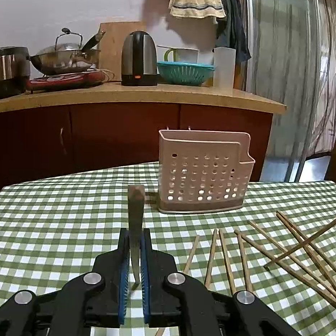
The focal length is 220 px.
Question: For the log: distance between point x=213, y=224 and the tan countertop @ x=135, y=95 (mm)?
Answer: roughly 461mm

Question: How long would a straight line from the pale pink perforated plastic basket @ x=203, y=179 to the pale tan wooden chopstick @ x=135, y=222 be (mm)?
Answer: About 303mm, straight-line.

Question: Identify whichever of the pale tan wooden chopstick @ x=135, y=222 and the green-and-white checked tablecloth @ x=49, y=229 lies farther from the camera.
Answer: I think the green-and-white checked tablecloth.

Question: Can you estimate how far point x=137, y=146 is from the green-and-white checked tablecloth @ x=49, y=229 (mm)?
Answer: Just about 465mm.

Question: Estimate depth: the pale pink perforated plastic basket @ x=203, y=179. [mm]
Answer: Close to 393mm.

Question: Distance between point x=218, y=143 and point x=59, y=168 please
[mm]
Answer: approx 617mm

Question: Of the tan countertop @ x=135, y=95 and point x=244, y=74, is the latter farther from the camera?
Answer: yes

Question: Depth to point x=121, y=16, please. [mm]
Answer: Maybe 999mm.

